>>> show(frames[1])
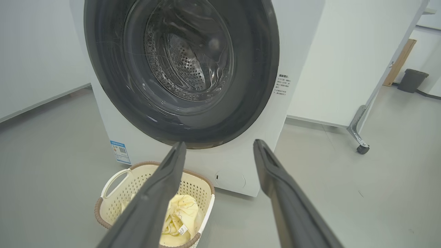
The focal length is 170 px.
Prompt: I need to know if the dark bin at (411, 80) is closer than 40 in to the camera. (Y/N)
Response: N

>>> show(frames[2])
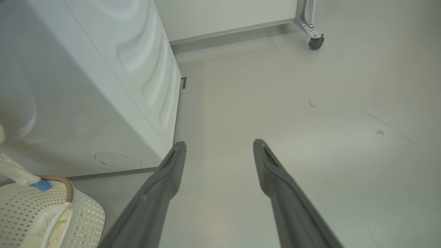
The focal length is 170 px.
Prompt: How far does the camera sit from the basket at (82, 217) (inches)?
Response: The basket at (82, 217) is at a depth of 13.6 in.

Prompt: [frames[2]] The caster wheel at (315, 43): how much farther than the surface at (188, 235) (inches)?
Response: The depth of the caster wheel at (315, 43) exceeds that of the surface at (188, 235) by 13.3 in.

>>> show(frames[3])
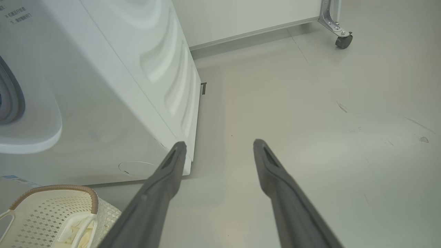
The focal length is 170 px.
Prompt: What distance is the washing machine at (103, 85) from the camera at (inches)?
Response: Looking through the camera, the washing machine at (103, 85) is about 8.9 in away.

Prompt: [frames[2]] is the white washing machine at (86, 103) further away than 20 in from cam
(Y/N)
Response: N

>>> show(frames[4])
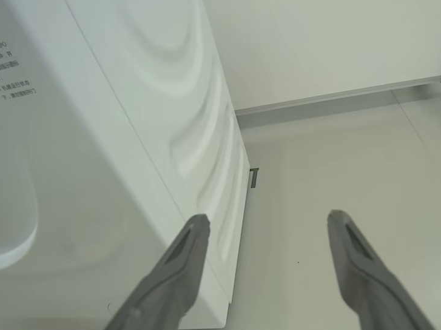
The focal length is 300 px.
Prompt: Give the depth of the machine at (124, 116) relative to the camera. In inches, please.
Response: The camera sees the machine at (124, 116) at a depth of 11.7 in.

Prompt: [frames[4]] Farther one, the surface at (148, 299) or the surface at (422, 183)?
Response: Out of the surface at (148, 299) and the surface at (422, 183), the one further from the camera is the surface at (422, 183).

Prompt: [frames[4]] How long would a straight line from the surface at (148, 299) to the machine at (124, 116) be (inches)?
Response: From the surface at (148, 299) to the machine at (124, 116) it is 9.5 in.

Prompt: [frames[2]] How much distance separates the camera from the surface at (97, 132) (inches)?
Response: Looking through the camera, the surface at (97, 132) is about 13.1 in away.

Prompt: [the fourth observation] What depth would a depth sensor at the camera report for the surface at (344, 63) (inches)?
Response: Judging by eye, the surface at (344, 63) is 31.4 in from the camera.

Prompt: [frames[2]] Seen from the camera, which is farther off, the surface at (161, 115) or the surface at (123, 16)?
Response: As for the surface at (161, 115) and the surface at (123, 16), the farther away is the surface at (161, 115).

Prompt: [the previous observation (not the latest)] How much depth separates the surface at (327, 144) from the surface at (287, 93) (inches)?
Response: Relative to the surface at (327, 144), the surface at (287, 93) is further back by 6.0 in.

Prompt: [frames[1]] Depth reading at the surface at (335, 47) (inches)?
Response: Along the camera's viewing axis, the surface at (335, 47) is 34.6 in out.

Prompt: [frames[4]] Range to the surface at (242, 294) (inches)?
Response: Measured from the camera, the surface at (242, 294) is 20.8 in away.

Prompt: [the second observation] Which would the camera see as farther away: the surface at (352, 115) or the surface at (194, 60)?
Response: Of the surface at (352, 115) and the surface at (194, 60), the one with the larger depth is the surface at (194, 60).

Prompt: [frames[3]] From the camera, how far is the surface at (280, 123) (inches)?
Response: The surface at (280, 123) sits 20.9 in from the camera.

